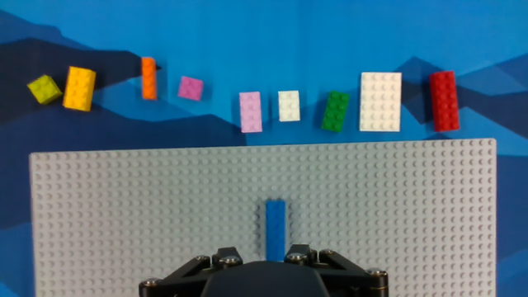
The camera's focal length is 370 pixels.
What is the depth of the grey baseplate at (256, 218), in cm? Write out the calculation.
Actual size ~ 38.3 cm
Endpoints: (33, 218), (495, 218)
Size in pixels = 495 - 33 = 462 px
Depth = focal length * actual size / size in pixels = 370 * 38.3 / 462 = 30.7 cm
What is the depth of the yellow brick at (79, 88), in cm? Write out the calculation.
Actual size ~ 3.2 cm
Endpoints: (76, 108), (83, 69)
Size in pixels = sqrt((83 - 76)**2 + (108 - 69)**2) = 40 px
Depth = focal length * actual size / size in pixels = 370 * 3.2 / 40 = 29.6 cm
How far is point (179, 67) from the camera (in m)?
0.307
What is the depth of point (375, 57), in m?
0.311
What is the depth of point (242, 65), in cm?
30.8
